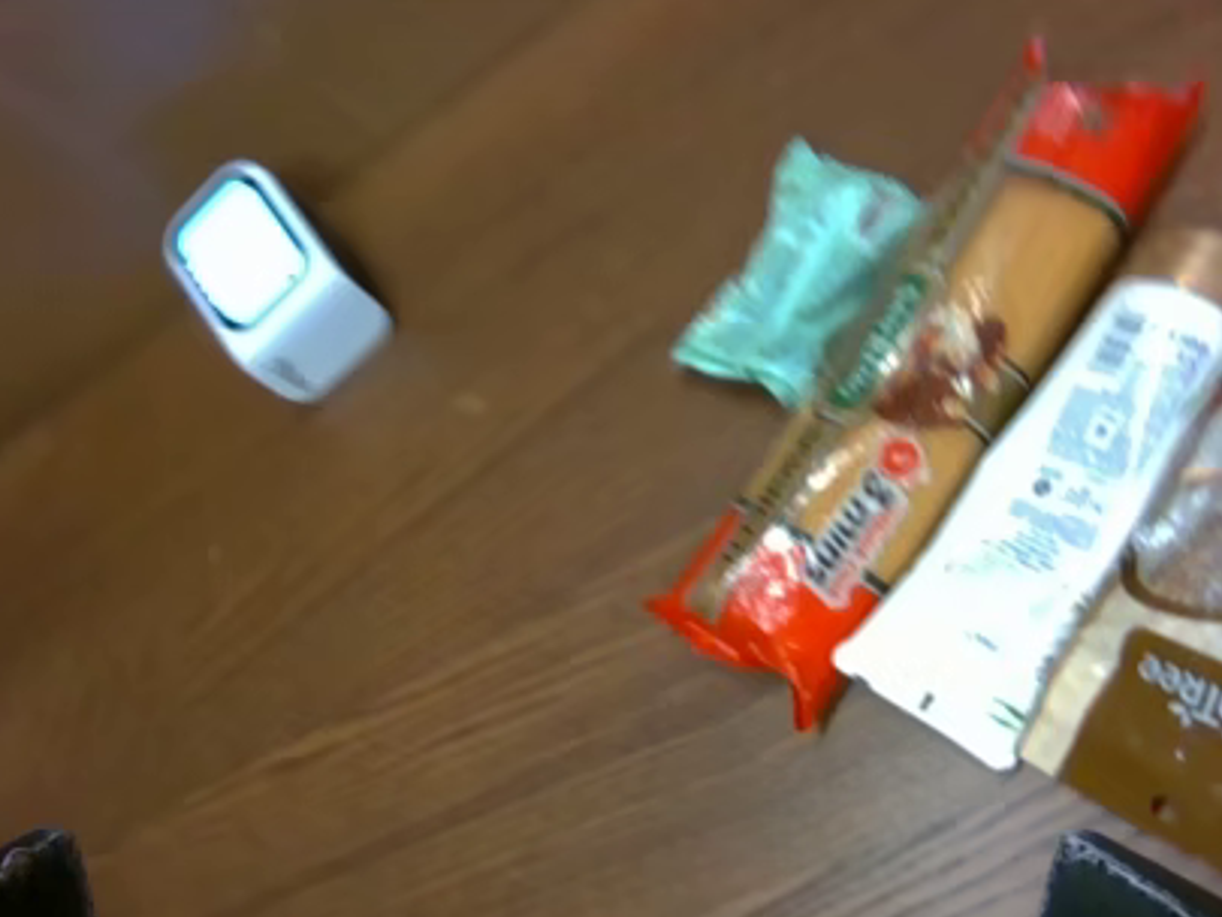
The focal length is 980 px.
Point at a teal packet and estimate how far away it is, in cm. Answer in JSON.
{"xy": [843, 212], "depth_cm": 46.2}
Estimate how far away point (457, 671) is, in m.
0.529
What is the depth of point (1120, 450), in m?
0.365
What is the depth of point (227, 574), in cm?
64.4
